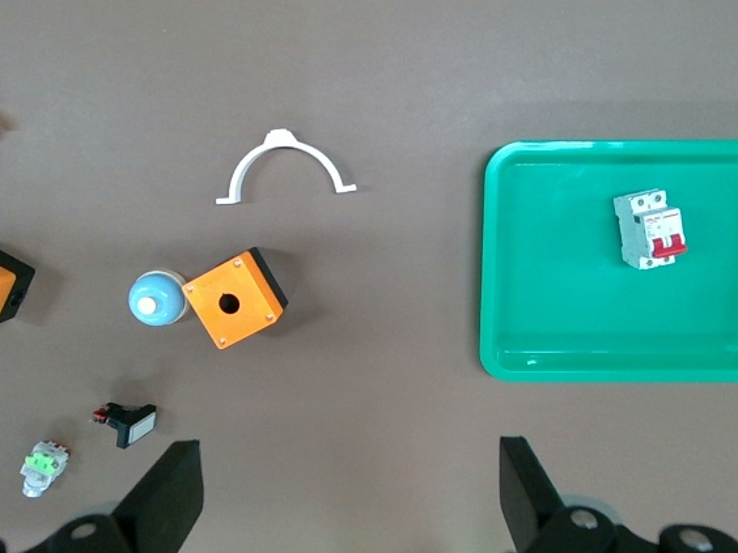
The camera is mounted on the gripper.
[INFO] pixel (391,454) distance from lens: 625 millimetres
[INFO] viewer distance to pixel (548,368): 566 millimetres
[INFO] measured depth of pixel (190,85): 540 millimetres
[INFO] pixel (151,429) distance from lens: 626 millimetres
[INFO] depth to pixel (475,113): 530 millimetres
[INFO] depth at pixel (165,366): 615 millimetres
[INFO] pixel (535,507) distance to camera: 114 millimetres
